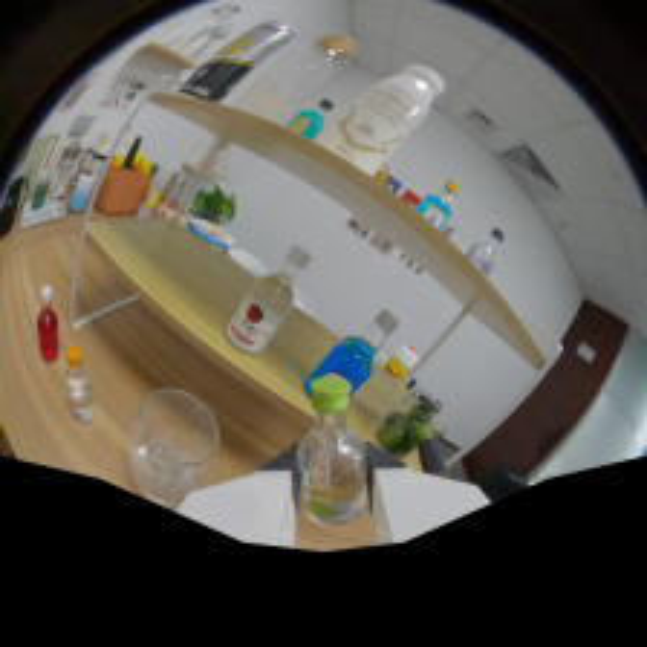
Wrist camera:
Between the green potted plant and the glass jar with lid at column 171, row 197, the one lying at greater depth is the green potted plant.
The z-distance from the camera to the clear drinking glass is 190 mm.
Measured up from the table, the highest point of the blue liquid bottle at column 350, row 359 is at 253 mm.
